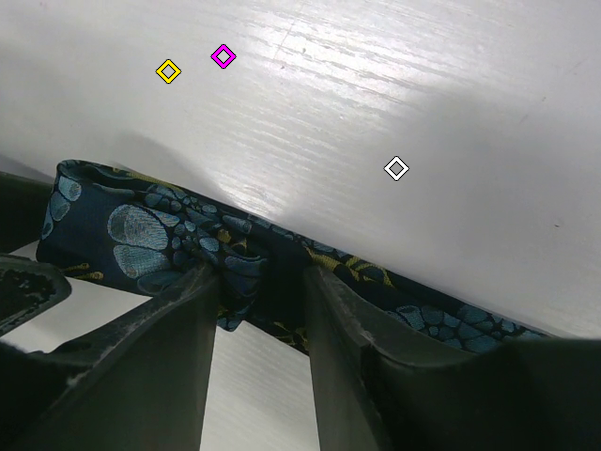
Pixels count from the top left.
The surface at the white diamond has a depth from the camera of fourteen centimetres.
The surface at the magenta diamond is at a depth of fifteen centimetres.
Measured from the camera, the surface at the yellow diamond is fifteen centimetres away.
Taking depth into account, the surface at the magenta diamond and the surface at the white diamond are seven centimetres apart.
